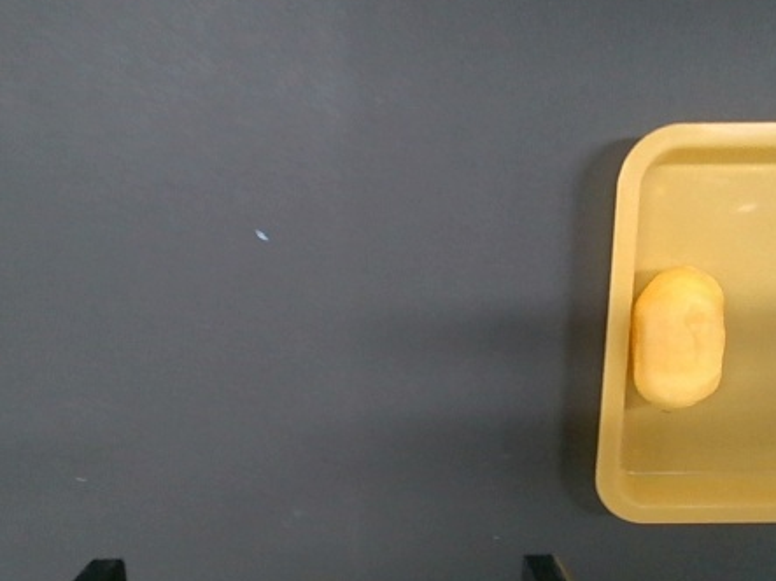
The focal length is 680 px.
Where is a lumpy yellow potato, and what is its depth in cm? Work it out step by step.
Position in the image: (677, 336)
Endpoints: (677, 268), (677, 406)
Apparent size = 406 - 268 = 138 px
Physical size ~ 8.6 cm
Depth = focal length * physical size / apparent size = 680 * 8.6 / 138 = 42.4 cm
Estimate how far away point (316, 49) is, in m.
0.42
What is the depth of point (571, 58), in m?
0.42
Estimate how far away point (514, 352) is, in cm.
46.2
